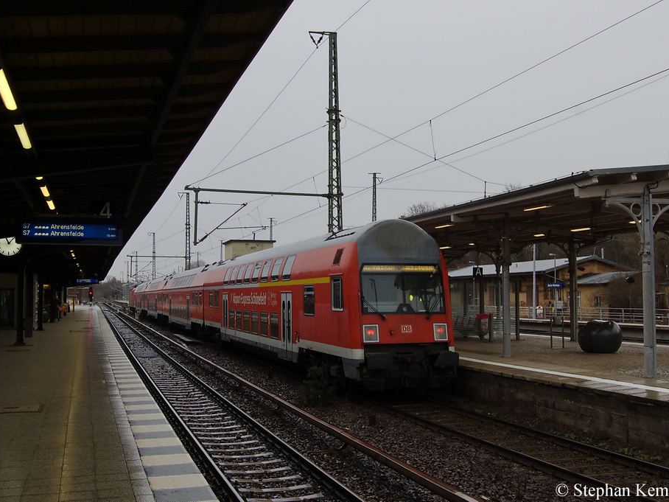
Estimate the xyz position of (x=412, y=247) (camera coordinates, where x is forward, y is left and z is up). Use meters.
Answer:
(11.31, -1.44, 0.07)

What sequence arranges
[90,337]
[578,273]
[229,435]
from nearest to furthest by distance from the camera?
[229,435] → [90,337] → [578,273]

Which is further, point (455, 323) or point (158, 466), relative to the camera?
point (455, 323)

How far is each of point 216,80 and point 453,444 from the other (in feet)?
19.1

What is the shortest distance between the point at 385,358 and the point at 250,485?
398 centimetres

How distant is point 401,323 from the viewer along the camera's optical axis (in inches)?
422

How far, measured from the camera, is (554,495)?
6369 millimetres

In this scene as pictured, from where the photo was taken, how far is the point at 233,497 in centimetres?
608

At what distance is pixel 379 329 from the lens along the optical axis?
10.5 meters

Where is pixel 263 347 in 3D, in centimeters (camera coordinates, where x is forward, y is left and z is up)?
(1528, 179, -243)

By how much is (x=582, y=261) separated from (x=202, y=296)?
29.4 metres

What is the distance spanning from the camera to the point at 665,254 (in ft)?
134

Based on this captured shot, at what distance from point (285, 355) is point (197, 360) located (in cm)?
539

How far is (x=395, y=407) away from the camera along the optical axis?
1070 centimetres

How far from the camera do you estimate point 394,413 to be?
400 inches

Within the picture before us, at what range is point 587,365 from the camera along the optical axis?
41.4 ft

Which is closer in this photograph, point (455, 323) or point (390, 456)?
point (390, 456)

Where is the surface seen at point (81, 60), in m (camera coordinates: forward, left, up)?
(6.84, 2.87, 2.16)

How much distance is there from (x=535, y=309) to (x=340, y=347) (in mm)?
27117

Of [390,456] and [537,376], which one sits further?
[537,376]

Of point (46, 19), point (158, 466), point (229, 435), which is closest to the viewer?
point (46, 19)

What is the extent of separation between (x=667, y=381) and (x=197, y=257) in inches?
1645

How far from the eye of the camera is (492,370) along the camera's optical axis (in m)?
11.4
